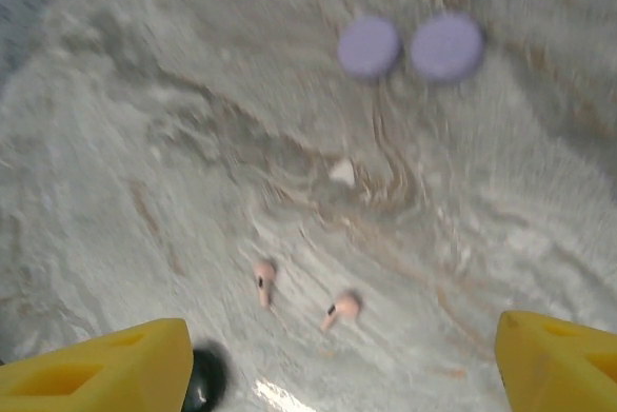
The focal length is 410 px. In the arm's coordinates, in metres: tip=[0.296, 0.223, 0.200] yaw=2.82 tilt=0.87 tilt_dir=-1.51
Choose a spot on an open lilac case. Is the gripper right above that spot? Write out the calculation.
Open lilac case: pixel (369, 46)
Where the gripper would land: (464, 328)
Offset right in the picture ~ -0.041 m
Offset up in the picture ~ 0.197 m
Picture right, in the arm's axes = (cos(yaw), sin(yaw)) = (cos(2.82), sin(2.82)) = (-0.949, 0.316)
Picture up, in the arm's axes = (-sin(yaw), cos(yaw)) = (-0.316, -0.949)
Move = offset right * picture right + offset up * picture up = -0.041 * (-0.949, 0.316) + 0.197 * (-0.316, -0.949) = (-0.023, -0.200) m
New position = tip + move = (0.296, 0.223) + (-0.023, -0.200) = (0.273, 0.023) m
Distance to move = sqrt((-0.023)**2 + (-0.200)**2) = 0.201 m
Lined up (within 0.02 m)? 0.201 >= 0.02, so no
